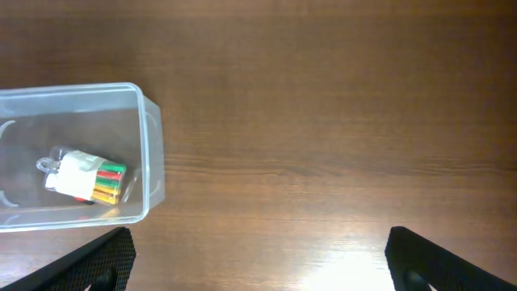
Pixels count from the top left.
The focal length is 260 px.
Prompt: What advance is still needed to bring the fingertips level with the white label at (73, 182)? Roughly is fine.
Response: approximately 26cm

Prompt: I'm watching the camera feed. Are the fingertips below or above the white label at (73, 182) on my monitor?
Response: below

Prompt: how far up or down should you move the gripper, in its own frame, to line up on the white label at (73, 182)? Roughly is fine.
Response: 14cm down

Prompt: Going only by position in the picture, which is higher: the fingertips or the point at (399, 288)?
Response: the fingertips

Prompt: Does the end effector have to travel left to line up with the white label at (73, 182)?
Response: yes

